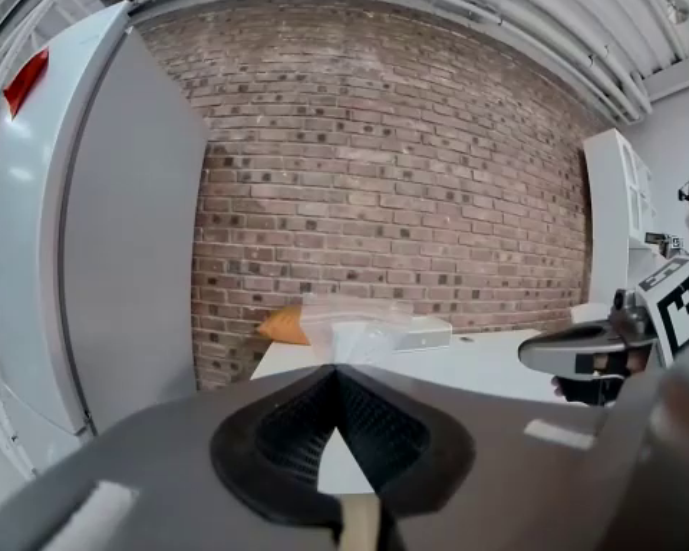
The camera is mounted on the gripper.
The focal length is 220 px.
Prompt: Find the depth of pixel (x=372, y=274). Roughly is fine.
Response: About 83 cm.

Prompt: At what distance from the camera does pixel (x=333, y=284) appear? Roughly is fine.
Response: The camera is 82 cm from pixel (x=333, y=284).

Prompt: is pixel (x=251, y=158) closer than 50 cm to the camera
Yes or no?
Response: no

